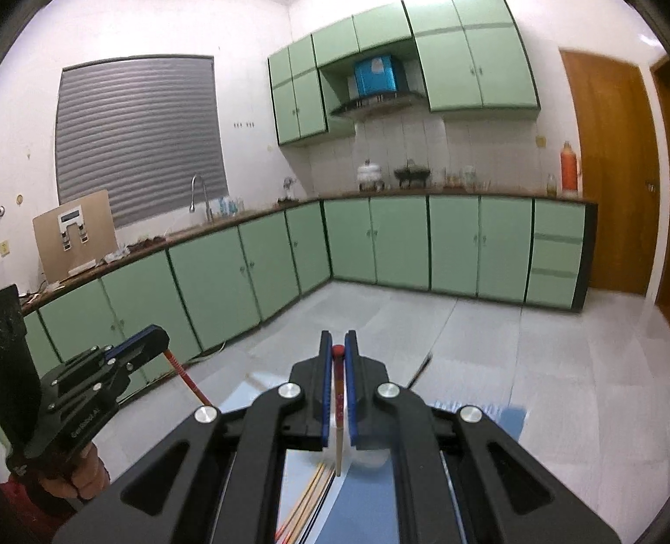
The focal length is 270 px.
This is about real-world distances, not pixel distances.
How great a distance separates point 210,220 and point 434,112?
1.82 meters

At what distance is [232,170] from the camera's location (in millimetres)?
2102

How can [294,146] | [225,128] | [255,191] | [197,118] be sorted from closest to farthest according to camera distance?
[197,118]
[225,128]
[255,191]
[294,146]

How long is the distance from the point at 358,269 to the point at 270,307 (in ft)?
2.72

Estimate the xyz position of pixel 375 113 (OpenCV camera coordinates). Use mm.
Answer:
(355, -1404, 2042)

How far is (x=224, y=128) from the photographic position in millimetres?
1951

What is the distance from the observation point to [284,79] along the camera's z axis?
81.87 inches

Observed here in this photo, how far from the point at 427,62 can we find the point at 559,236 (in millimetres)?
1454

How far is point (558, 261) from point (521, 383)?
859 mm

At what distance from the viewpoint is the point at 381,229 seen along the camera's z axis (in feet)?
6.58

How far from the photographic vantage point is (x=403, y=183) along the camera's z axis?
80.51 inches

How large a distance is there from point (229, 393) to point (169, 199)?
1.46 metres

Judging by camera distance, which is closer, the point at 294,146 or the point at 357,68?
the point at 357,68

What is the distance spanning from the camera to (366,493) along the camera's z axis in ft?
0.99

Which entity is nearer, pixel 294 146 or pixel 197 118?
pixel 197 118

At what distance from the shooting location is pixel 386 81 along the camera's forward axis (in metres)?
1.72

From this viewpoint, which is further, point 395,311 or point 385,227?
point 385,227

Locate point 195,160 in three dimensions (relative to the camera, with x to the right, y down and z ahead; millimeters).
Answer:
(-1129, -902, 1804)

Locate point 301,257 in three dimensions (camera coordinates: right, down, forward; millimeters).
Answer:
(-270, -115, 2133)

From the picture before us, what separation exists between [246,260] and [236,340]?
0.56m

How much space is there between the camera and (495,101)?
3.974 feet

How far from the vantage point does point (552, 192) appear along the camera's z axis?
1.21 m

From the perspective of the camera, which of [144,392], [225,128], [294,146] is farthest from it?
[294,146]
